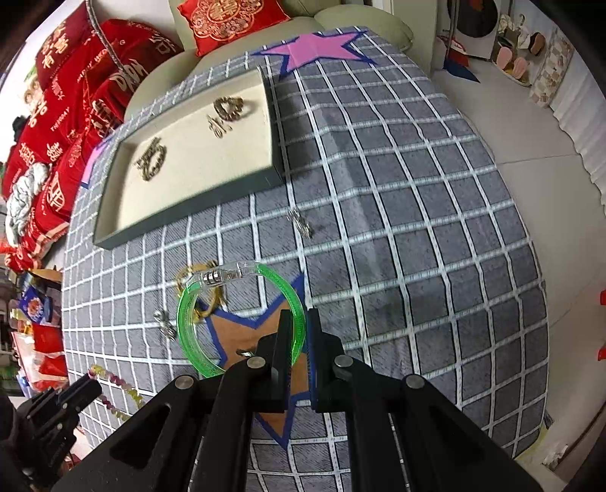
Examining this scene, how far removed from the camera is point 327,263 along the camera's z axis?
0.633 ft

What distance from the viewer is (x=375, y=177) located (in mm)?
201

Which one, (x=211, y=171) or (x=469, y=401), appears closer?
(x=469, y=401)

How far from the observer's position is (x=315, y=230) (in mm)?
202

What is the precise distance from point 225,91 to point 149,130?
154 millimetres

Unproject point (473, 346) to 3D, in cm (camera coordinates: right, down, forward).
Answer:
(15.0, 7.4, 14.5)

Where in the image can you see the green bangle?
[189, 326]

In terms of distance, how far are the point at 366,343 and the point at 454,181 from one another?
176 mm

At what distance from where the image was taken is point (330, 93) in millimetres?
242

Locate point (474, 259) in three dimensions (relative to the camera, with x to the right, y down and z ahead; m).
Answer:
(0.157, 0.001, 0.163)

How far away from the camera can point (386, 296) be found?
0.174m

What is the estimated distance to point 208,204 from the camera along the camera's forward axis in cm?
22.6

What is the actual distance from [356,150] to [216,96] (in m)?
0.241

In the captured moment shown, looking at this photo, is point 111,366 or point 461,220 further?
point 111,366

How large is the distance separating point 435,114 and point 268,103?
201 millimetres

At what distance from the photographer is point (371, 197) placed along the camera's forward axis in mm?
197

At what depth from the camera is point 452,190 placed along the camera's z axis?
18.2cm

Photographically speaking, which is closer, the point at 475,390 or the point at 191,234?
the point at 475,390
